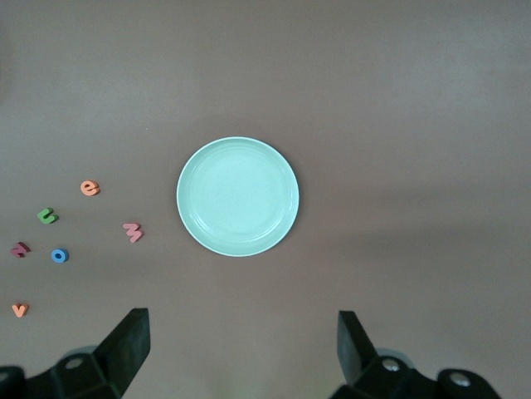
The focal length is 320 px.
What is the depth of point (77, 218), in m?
0.559
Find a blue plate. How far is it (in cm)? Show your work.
Position in the image: (236, 186)
Endpoints: (177, 197), (298, 197)
Span in pixels = 298 - 177 = 121 px
Physical span ≈ 19.8 cm
Distance = focal length · physical span / span in pixels = 320 · 19.8 / 121 = 52.4 cm
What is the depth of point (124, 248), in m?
0.570
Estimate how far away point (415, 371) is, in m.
0.105
